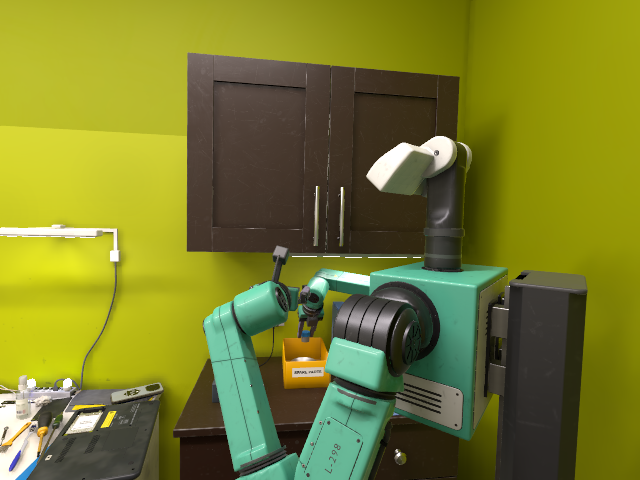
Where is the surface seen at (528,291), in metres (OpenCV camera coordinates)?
(0.268, 0.066, 0.435)

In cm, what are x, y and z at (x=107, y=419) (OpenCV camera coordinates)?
(-65.7, 55.5, 104.6)

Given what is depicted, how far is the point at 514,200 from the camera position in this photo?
3.618 feet

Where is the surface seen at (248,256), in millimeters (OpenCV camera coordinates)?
(-278, 64, 1314)

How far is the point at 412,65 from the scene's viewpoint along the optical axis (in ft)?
4.456

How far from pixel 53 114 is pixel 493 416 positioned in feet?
6.169

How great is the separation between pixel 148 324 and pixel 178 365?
0.195 metres

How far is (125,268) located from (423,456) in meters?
1.176

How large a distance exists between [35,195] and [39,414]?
736 millimetres

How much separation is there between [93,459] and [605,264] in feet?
4.459

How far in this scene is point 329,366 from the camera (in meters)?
0.411

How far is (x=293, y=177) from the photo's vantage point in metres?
0.989

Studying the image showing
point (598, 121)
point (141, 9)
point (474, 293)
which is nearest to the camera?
point (474, 293)

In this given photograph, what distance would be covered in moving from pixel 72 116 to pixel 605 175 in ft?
5.358

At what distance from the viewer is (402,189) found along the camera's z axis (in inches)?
22.46

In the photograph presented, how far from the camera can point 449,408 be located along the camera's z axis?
0.458m

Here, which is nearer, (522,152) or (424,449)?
(424,449)

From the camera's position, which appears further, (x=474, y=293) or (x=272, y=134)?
(x=272, y=134)

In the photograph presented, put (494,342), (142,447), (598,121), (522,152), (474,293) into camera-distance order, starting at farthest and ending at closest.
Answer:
(522,152) → (142,447) → (598,121) → (494,342) → (474,293)

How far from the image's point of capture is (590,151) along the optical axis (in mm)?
840

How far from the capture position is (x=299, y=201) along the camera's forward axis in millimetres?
996

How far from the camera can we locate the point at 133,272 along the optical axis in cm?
126.0

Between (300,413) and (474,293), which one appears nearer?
(474,293)
